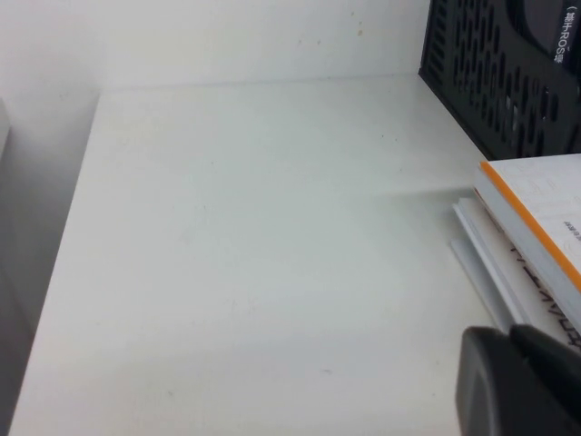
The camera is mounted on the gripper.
Compute the depth of the book stand at 507,73 in camera coordinates. [centimeters]
=> About 44.5 centimetres.
What's the straight distance from the book stand at 507,73 over to the spot at pixel 226,20? [centimeters]
=> About 27.5 centimetres.
I'd like the distance from the camera to the spot at pixel 251,64. [centimeters]
=> About 58.6 centimetres.
i need the depth for the spot at pixel 215,202
[centimeters]
=> About 43.4 centimetres.
Depth to the spot at pixel 48,31, please. [centimeters]
=> About 53.7 centimetres.
What depth does the camera see the spot at pixel 214,327 at? [centimeters]
=> About 33.4 centimetres.
From this vantage point, how far off is the spot at pixel 226,20? [centimeters]
=> About 55.4 centimetres.
